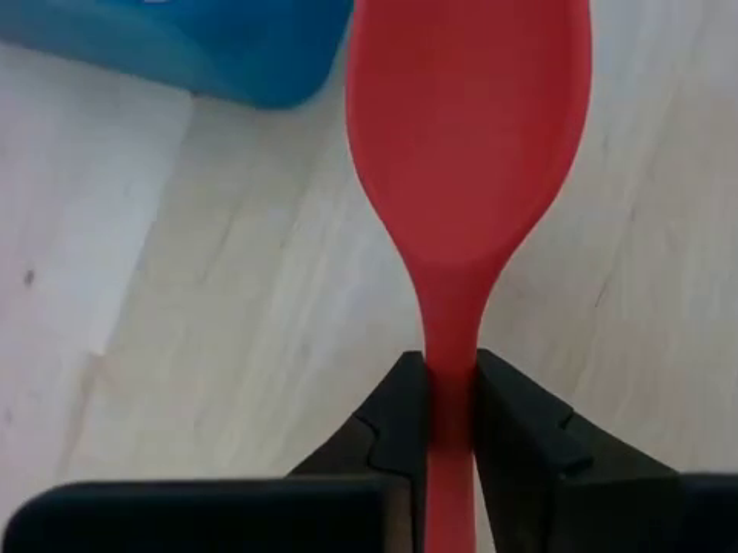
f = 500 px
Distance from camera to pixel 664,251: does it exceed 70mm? yes
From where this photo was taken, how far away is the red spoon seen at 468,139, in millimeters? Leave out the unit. 85
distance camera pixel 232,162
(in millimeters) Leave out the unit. 161
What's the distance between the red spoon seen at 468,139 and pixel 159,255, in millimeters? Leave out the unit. 118
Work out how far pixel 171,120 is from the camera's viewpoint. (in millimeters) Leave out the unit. 168
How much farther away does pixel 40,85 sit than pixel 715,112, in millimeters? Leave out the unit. 50
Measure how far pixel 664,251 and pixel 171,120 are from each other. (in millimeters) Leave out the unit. 157
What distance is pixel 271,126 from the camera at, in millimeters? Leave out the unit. 159
